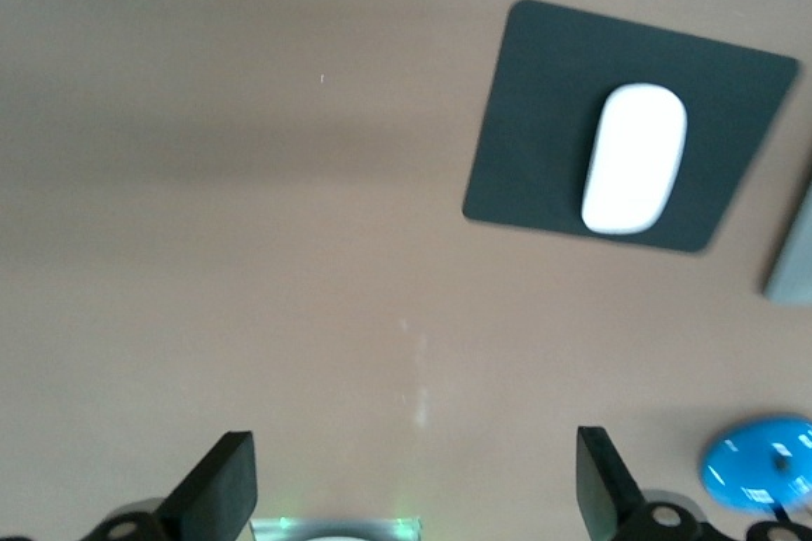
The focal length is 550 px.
[INFO] L/R of the mouse seen at <640, 135> w.r.t. gripper: right
[INFO] approach-axis distance from the jaw tips to the mouse seen at <640, 135>: 21.4cm
